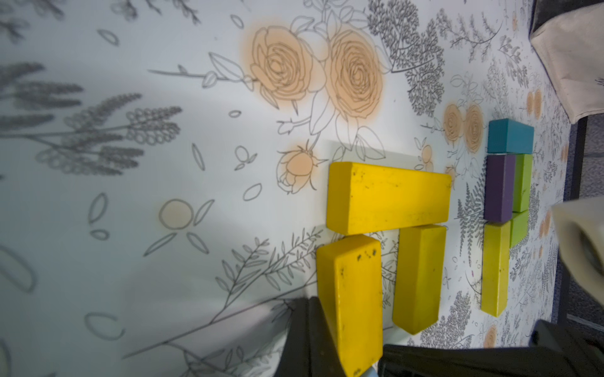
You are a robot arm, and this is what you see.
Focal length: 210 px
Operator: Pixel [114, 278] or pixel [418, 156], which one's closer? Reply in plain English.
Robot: Pixel [114, 278] is closer.
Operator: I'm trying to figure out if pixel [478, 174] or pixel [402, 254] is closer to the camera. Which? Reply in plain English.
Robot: Pixel [402, 254] is nearer.
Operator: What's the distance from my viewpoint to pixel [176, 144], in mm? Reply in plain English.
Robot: That's 67 millimeters.
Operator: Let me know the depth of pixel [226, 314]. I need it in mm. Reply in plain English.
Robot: Estimated at 79 millimeters.
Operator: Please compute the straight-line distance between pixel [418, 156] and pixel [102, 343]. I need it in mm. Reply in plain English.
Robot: Approximately 168 millimeters.
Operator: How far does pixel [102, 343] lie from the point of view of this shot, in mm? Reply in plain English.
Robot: Around 60 millimeters.
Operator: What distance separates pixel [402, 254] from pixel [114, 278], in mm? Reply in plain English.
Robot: I get 137 millimeters.
